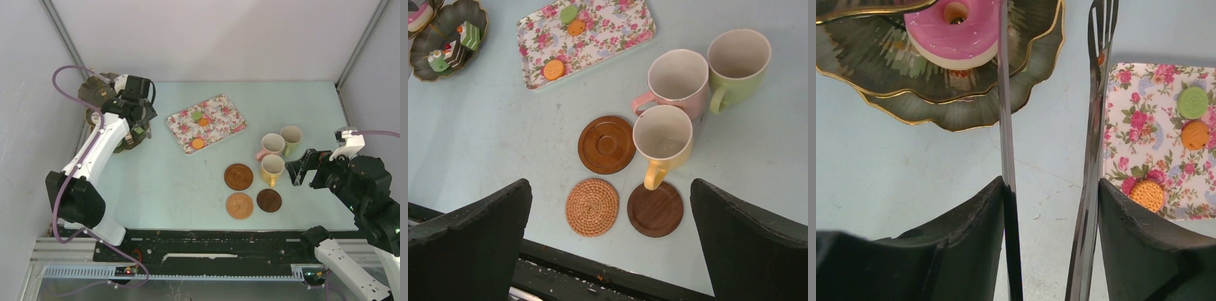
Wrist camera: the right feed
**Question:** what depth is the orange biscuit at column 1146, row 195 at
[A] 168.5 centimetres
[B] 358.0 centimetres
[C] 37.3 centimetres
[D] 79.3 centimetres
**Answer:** C

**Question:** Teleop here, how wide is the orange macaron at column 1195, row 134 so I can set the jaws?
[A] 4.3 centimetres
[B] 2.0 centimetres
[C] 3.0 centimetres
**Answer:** A

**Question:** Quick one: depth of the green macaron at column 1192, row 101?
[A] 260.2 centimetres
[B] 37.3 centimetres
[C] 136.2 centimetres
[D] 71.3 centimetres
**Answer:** B

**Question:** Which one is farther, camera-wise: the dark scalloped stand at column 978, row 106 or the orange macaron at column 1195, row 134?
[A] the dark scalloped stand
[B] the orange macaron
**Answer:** B

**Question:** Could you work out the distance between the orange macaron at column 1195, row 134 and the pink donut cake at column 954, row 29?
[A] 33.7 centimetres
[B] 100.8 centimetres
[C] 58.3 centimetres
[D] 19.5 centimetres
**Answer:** A

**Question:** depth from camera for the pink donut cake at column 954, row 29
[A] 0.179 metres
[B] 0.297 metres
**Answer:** A

